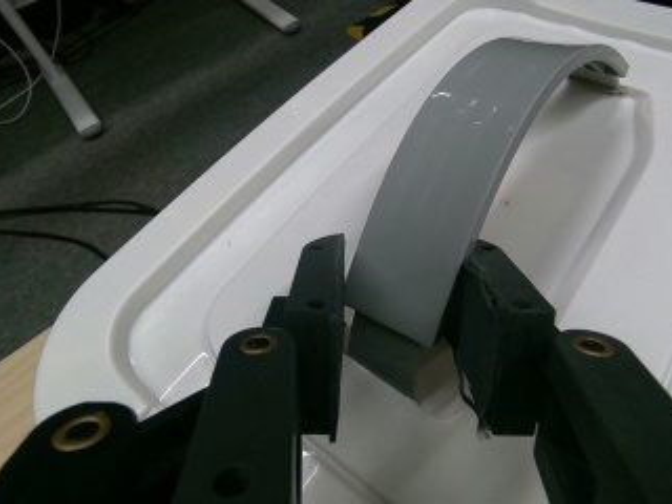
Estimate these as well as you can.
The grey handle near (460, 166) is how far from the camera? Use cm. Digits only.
9.6

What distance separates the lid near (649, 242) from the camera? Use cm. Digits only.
17.0

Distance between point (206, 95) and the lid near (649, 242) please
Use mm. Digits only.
1503

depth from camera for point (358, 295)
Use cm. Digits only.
10.5

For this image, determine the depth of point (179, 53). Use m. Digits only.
1.654

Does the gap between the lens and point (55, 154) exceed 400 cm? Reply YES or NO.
NO

